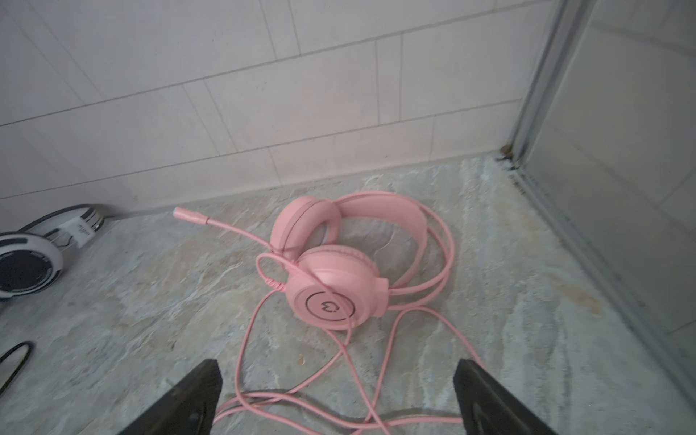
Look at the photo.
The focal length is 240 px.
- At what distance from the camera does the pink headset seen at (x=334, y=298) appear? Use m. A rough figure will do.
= 0.23
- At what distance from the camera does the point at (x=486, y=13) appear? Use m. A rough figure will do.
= 0.33
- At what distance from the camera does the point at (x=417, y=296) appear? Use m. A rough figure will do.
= 0.30
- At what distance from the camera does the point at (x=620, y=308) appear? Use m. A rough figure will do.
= 0.26
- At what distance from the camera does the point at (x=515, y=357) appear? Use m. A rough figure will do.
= 0.24
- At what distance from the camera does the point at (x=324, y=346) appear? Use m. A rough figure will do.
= 0.28
